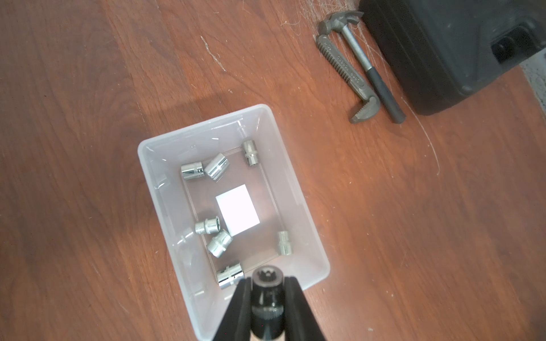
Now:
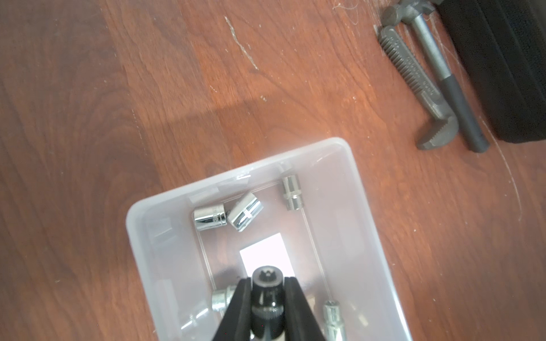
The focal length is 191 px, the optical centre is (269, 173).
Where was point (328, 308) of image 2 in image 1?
[280, 232]
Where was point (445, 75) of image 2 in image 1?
[368, 67]
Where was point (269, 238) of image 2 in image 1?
[237, 188]
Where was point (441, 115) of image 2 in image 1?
[365, 96]
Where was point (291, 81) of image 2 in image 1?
[250, 78]
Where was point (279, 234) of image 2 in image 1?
[244, 185]
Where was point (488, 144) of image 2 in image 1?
[404, 116]
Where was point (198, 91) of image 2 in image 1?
[183, 88]
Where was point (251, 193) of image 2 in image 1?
[221, 154]
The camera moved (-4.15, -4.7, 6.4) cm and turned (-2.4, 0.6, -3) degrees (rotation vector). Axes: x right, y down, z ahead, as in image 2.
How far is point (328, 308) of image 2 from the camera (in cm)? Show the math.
Match in image 1: (280, 232)
Lens distortion: small, but non-square pixels can throw off triangulation
Depth by eye ≈ 15.3 cm
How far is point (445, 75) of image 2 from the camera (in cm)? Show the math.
Match in image 1: (368, 67)
Lens distortion: small, but non-square pixels can throw off triangulation
Depth by eye ≈ 20.1 cm
